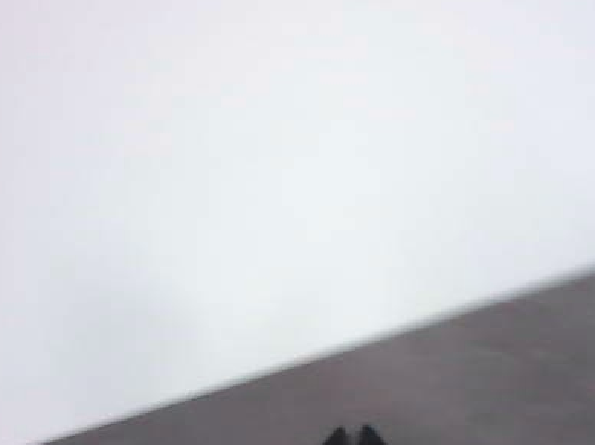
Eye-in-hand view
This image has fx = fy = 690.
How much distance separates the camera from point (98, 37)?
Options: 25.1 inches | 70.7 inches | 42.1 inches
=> 25.1 inches
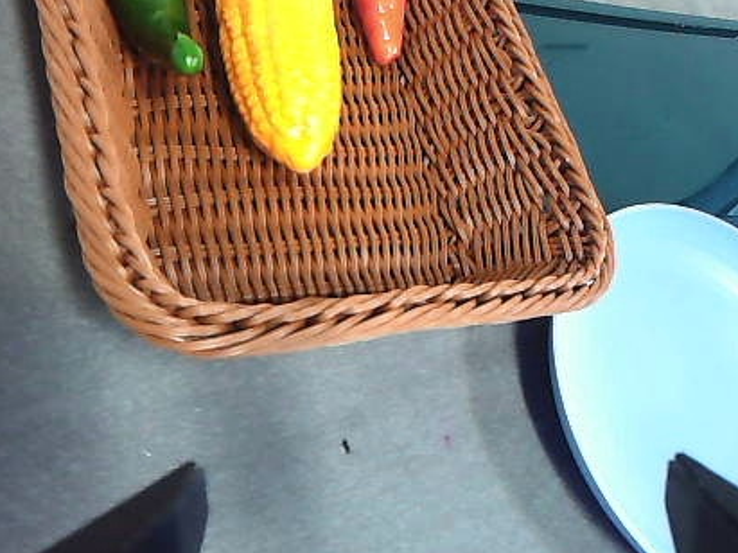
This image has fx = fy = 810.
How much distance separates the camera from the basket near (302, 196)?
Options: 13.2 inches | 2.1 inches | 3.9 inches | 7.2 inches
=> 13.2 inches
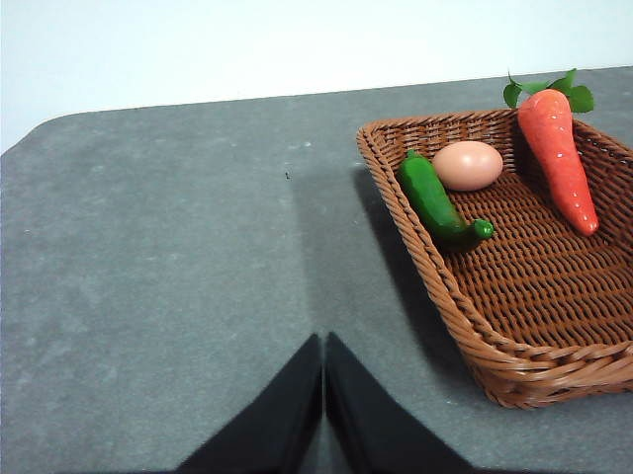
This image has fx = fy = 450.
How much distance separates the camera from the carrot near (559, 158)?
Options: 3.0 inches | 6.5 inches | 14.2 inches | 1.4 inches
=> 14.2 inches
